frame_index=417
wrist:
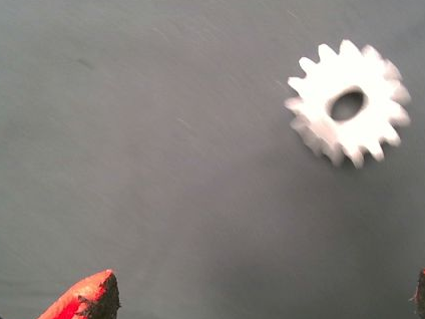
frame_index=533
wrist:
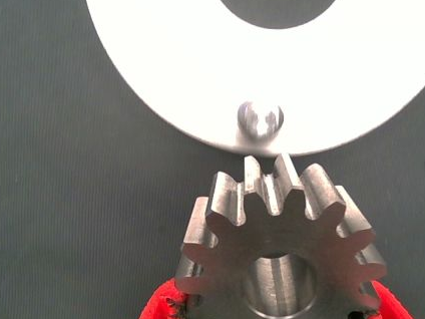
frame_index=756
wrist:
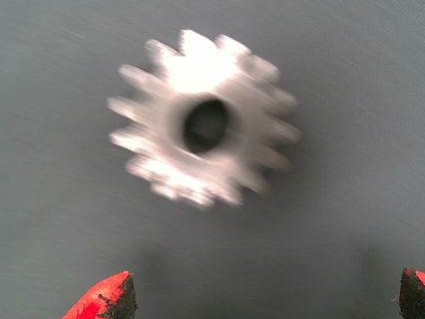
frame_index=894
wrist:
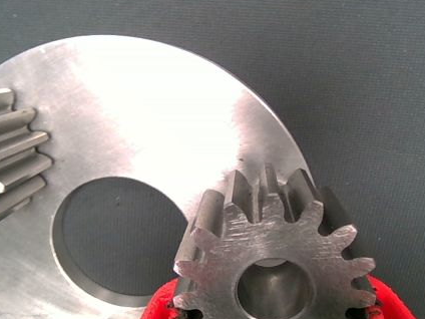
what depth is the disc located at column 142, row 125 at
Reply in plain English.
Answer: Judging by eye, the disc located at column 142, row 125 is 4.7 inches from the camera.
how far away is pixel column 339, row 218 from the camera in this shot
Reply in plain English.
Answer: Pixel column 339, row 218 is at a depth of 2.9 inches.
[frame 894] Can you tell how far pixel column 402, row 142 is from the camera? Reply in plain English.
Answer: Along the camera's viewing axis, pixel column 402, row 142 is 4.8 inches out.
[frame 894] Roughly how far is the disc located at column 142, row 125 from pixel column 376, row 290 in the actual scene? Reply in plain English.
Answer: The disc located at column 142, row 125 and pixel column 376, row 290 are 3.1 inches apart.
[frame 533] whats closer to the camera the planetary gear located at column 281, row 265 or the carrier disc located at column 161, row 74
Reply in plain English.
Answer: From the camera's viewpoint, the closer of the planetary gear located at column 281, row 265 and the carrier disc located at column 161, row 74 is the planetary gear.
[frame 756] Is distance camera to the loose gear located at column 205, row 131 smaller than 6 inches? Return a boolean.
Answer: True
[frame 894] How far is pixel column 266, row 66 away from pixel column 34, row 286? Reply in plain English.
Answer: Measured point to point, pixel column 266, row 66 and pixel column 34, row 286 are 4.4 inches apart.
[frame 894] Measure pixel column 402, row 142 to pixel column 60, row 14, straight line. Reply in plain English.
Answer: Between pixel column 402, row 142 and pixel column 60, row 14, the distance is 4.5 inches.
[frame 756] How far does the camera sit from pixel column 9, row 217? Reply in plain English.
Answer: Along the camera's viewing axis, pixel column 9, row 217 is 5.0 inches out.
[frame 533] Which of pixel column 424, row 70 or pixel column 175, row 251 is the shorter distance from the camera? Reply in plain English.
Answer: Between pixel column 424, row 70 and pixel column 175, row 251, the one closer to the camera is pixel column 424, row 70.
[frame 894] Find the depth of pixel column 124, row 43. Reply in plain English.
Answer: Pixel column 124, row 43 appears at a camera distance of 4.5 inches.
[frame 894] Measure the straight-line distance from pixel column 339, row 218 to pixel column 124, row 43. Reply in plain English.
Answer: The estimated distance from pixel column 124, row 43 to pixel column 339, row 218 is 3.1 inches.
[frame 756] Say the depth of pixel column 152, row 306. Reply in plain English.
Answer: Seen from the camera, pixel column 152, row 306 lies at a depth of 5.4 inches.
